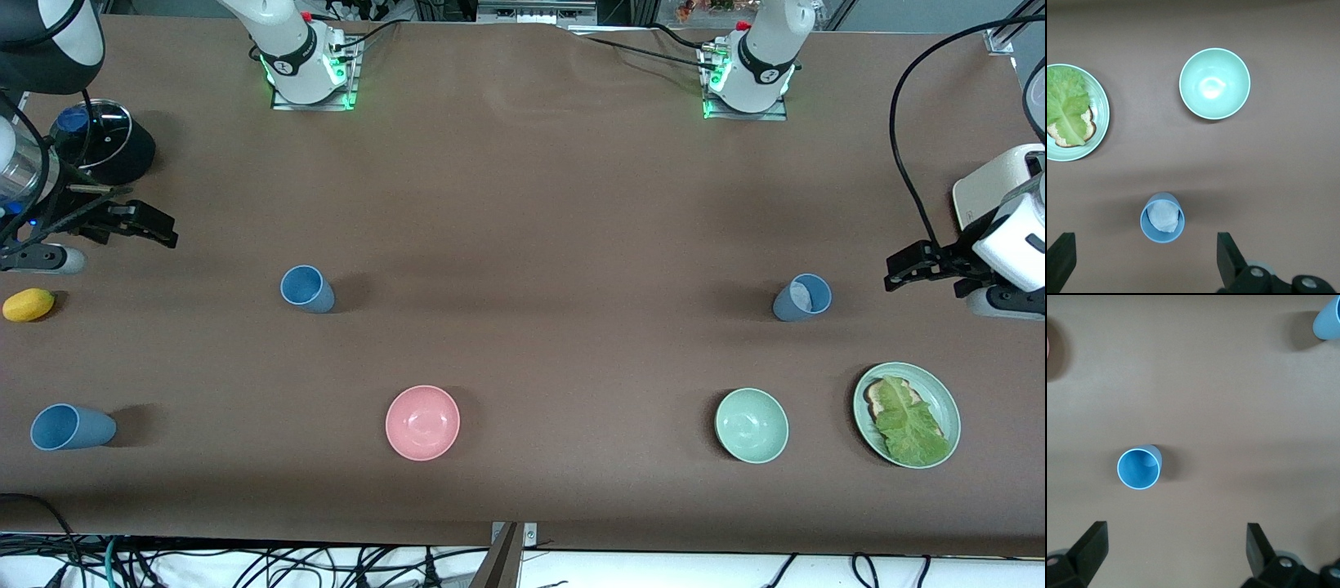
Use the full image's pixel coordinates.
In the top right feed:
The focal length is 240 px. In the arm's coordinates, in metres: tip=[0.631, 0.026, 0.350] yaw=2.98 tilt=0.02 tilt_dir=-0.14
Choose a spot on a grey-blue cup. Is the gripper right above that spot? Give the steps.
Grey-blue cup: at (1162, 220)
Where the gripper would land: (1160, 161)
Offset right in the image ≈ 0.004 m
Offset up in the image ≈ -0.108 m
Image right, in the arm's axes = (cos(yaw), sin(yaw)) = (cos(2.98), sin(2.98)) = (-0.987, 0.161)
Image up, in the arm's axes = (-sin(yaw), cos(yaw)) = (-0.161, -0.987)
Move = offset right × image right + offset up × image up = 0.004 × (-0.987, 0.161) + (-0.108) × (-0.161, -0.987) = (0.013, 0.107) m
Target = tip + move = (0.631, 0.026) + (0.013, 0.107) = (0.644, 0.133) m
Distance to move = √(0.013² + 0.107²) = 0.108 m
Lined up (within 0.02 m)? 0.108 ≥ 0.02, so no
